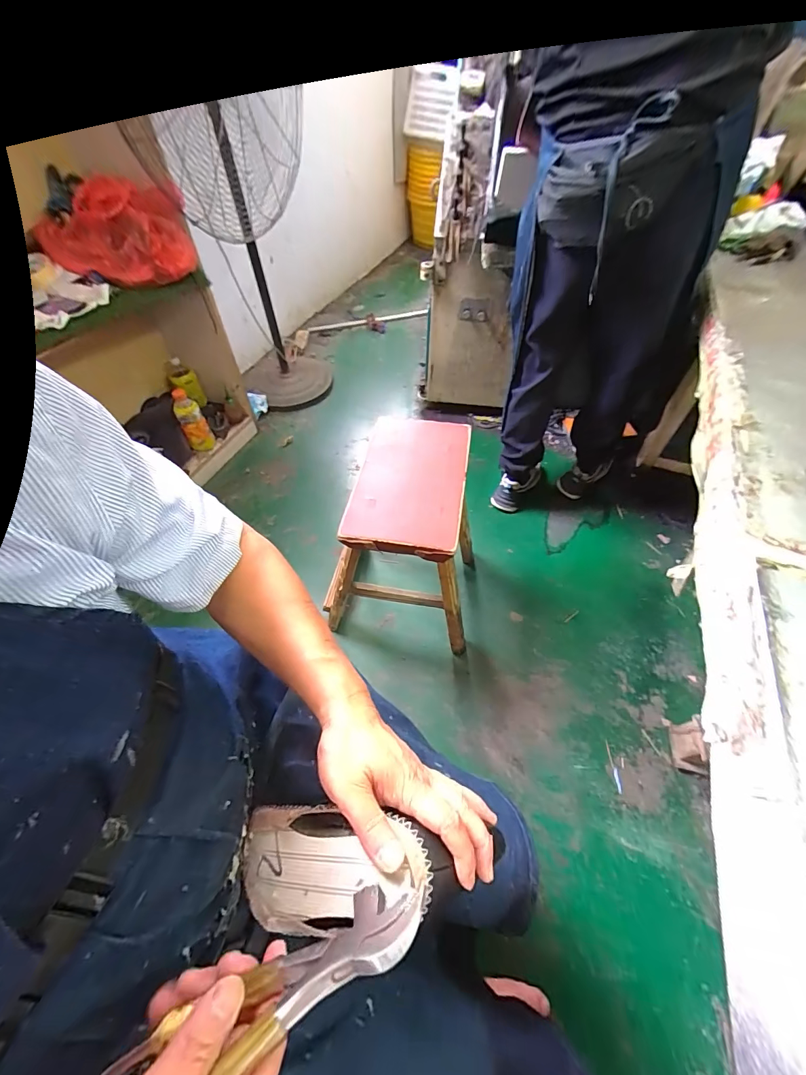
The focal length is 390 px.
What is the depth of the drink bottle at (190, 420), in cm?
141.7
